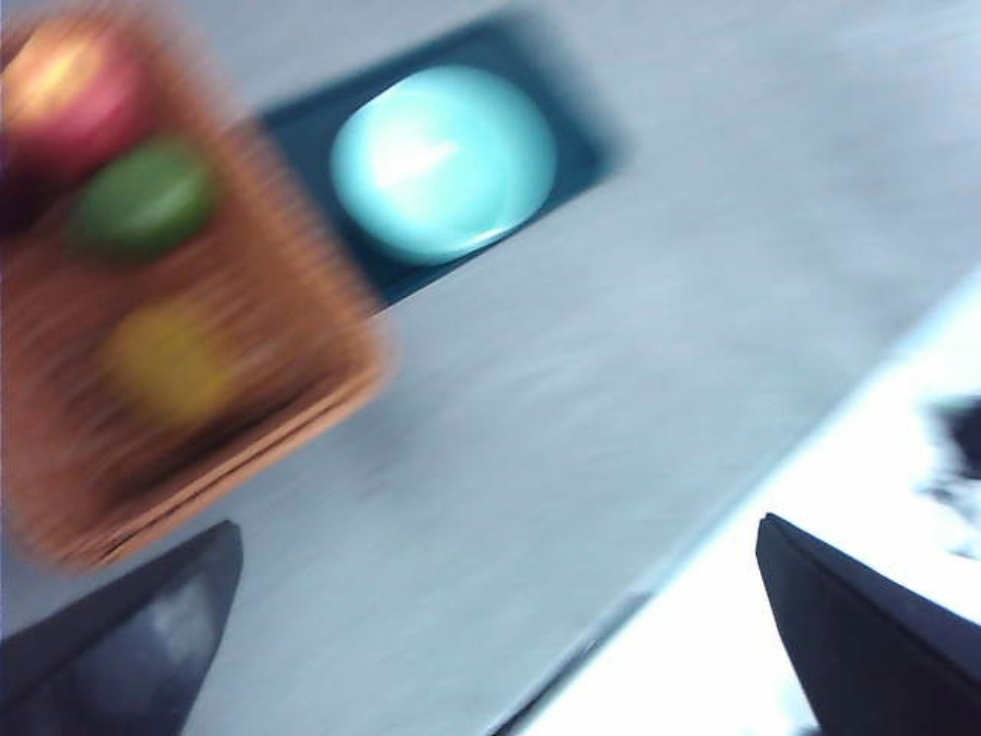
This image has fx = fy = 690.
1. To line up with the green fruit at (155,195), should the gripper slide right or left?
left
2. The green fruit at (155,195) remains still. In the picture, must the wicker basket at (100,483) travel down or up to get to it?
up
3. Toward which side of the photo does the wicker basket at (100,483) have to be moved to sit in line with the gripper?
right
